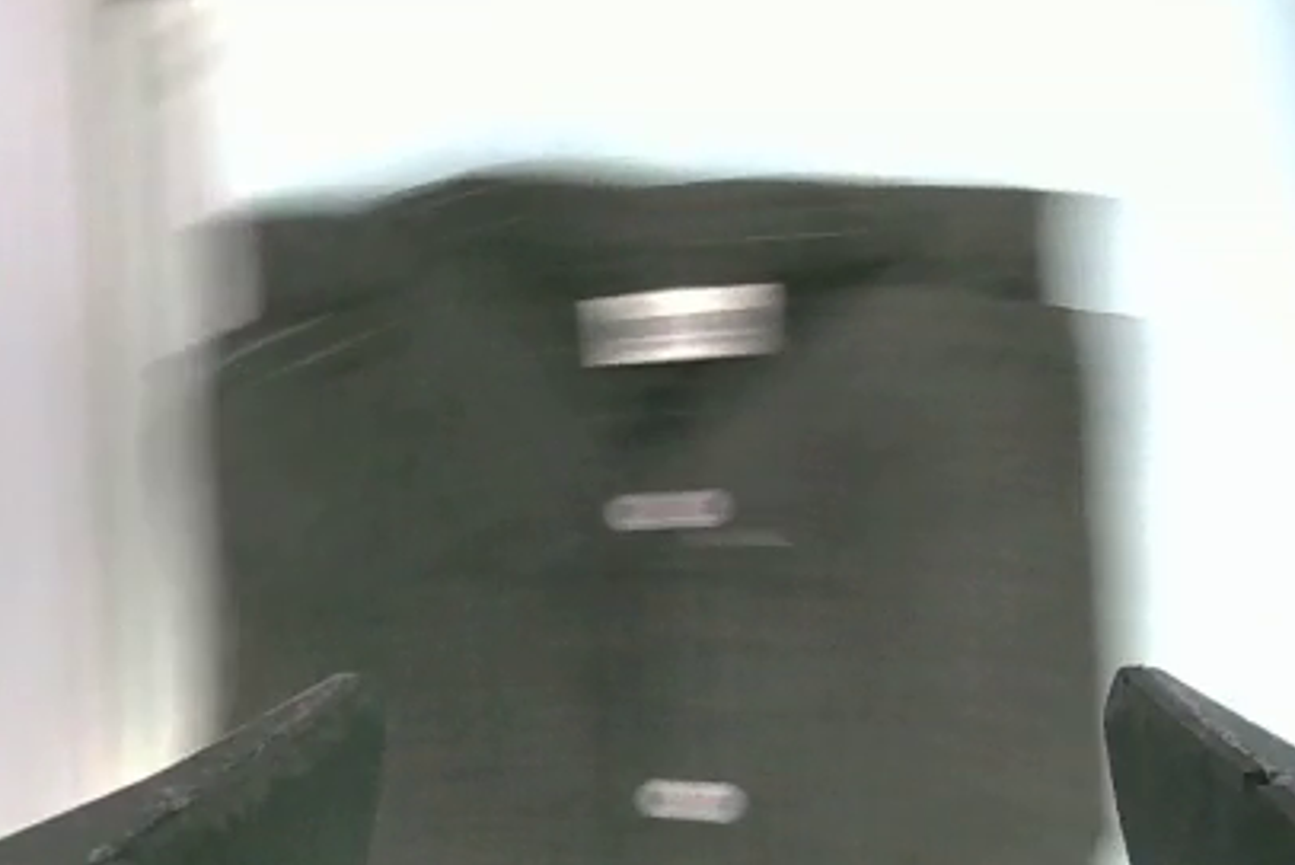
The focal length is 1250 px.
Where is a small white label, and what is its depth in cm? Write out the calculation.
Position in the image: (677, 330)
Opposite edges: (577, 333), (787, 317)
Size in pixels = sqrt((787 - 577)**2 + (333 - 317)**2) = 211 px
Real size ~ 6.2 cm
Distance from the camera = focal length * real size / size in pixels = 1250 * 6.2 / 211 = 36.7 cm
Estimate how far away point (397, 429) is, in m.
0.371
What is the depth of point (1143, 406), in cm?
39.4
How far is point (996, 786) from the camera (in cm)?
37.0
